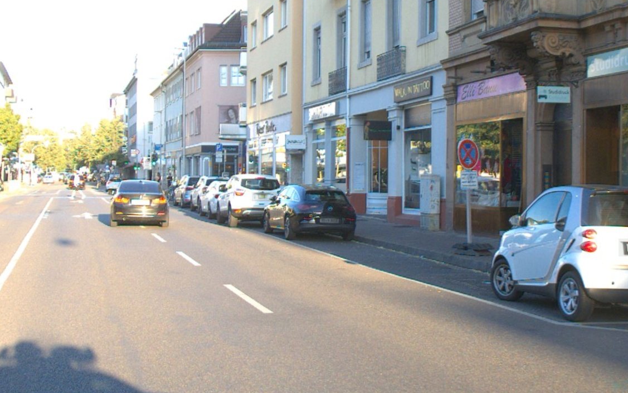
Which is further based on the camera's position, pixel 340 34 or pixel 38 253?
pixel 340 34

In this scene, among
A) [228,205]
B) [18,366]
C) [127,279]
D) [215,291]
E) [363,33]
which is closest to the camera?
[18,366]

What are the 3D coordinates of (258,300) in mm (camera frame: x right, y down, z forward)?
(-709, 1270, 11592)

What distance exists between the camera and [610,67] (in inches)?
679

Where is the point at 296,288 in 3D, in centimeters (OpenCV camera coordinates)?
(-26, 129, 1326)

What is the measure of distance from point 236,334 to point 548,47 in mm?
11163

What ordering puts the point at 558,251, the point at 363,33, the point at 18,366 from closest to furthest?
the point at 18,366 → the point at 558,251 → the point at 363,33

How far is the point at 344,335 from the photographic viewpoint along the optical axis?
9106 millimetres

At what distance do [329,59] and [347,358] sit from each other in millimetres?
29236

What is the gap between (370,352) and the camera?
8.24m

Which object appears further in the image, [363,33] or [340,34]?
[340,34]

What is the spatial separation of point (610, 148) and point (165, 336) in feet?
39.7

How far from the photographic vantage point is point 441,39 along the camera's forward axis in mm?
25301

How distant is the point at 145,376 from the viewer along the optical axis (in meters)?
7.13

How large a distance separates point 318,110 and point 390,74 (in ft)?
28.9

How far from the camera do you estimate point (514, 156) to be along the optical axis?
2262cm

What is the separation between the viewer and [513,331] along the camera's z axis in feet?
32.0

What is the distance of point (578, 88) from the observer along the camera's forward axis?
1830 centimetres

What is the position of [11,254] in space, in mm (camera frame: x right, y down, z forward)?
(-6136, 1122, 18442)

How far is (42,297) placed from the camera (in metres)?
11.9

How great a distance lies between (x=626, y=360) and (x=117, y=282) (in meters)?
7.77

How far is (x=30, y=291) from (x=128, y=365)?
5.54m

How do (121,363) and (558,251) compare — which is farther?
(558,251)
